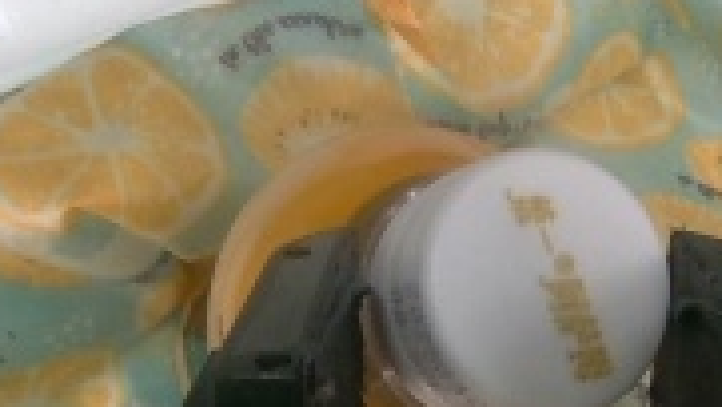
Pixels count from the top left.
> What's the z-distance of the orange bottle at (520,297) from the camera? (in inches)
about 3 in
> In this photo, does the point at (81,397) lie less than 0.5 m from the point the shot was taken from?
yes
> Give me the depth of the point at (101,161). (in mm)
about 162 mm
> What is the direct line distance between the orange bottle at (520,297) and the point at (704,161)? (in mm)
about 160 mm
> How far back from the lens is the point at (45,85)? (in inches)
about 7 in
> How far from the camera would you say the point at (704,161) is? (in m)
about 0.23 m
